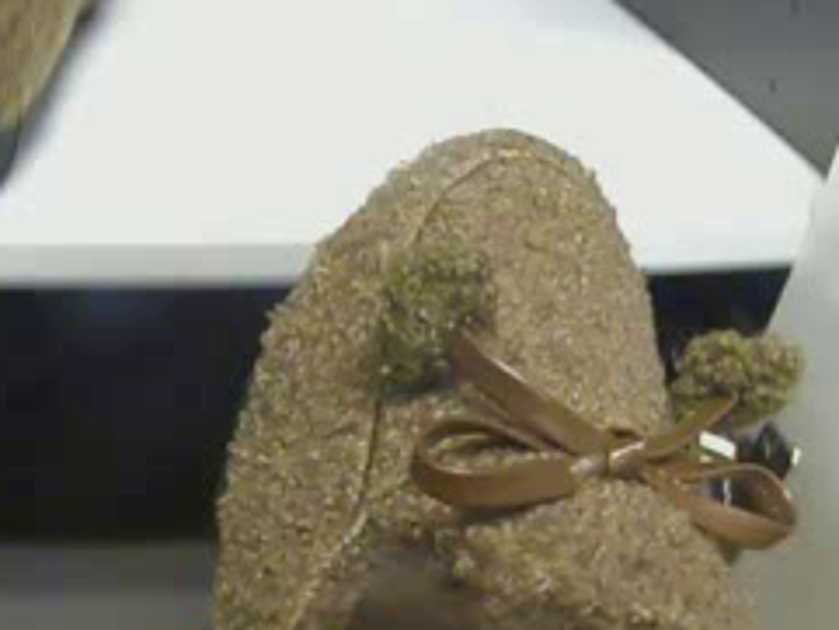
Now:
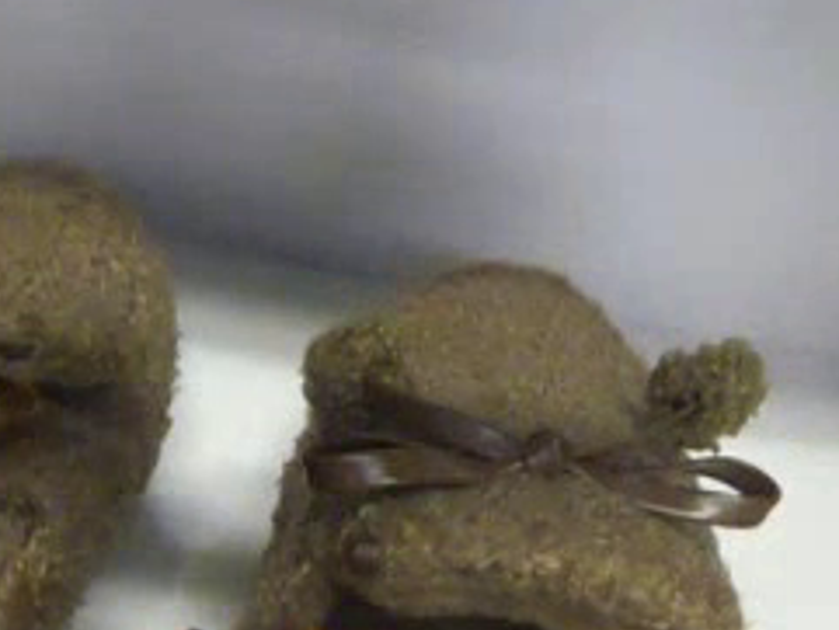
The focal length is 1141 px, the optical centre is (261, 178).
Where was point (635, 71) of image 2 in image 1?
out of view
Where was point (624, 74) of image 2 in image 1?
out of view
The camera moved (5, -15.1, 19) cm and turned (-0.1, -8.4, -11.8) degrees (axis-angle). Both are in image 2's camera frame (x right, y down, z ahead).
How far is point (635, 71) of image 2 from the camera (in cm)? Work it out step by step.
In image 1: out of view, so can't triangulate
Depth by eye ~ 25.8 cm
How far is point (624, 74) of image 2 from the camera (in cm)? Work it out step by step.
In image 1: out of view, so can't triangulate
Depth by eye ~ 25.9 cm
